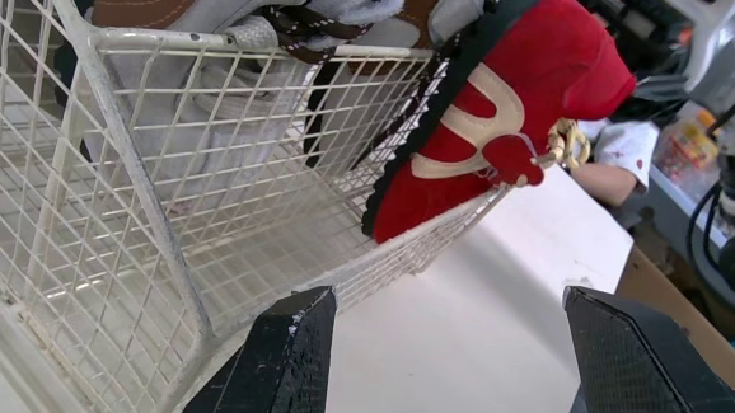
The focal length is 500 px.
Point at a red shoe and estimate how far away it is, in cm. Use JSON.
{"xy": [555, 66], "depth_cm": 20.8}
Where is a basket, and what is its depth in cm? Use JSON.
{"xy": [249, 230], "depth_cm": 30.1}
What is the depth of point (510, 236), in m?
0.512
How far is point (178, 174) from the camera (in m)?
0.179
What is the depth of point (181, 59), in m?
0.138
